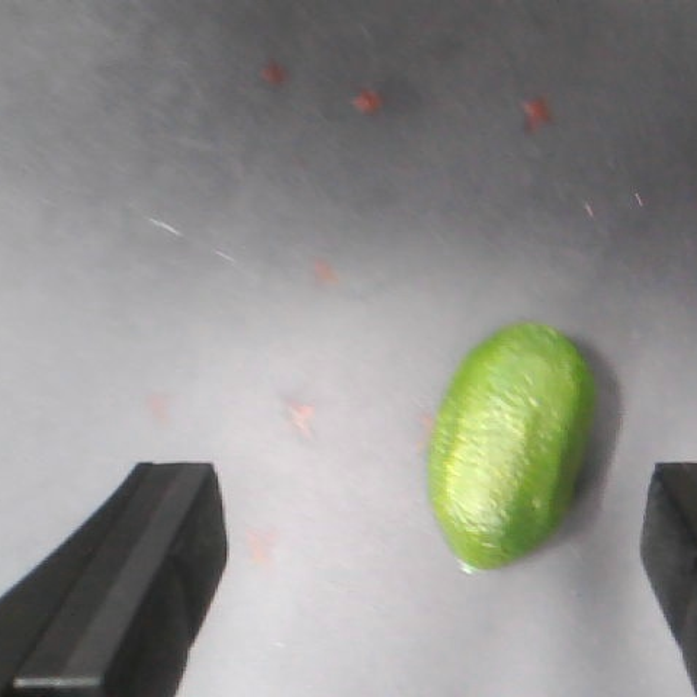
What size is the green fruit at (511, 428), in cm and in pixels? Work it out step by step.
Physical size ≈ 8.2 cm
Opposite edges: (478, 568), (536, 323)
Size in the image = √((536 − 478)² + (568 − 323)²) = 252 px
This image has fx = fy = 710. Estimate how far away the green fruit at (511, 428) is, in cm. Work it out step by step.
Distance from the camera = focal length × physical size ÷ size in the image = 710 × 8.2 ÷ 252 = 23.1 cm
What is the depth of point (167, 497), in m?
0.100
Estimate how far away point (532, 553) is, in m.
0.258
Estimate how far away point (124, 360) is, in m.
0.307
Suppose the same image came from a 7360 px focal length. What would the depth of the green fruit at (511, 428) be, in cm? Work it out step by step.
Distance from the camera = focal length × physical size ÷ size in the image = 7360 × 8.2 ÷ 252 = 239.5 cm
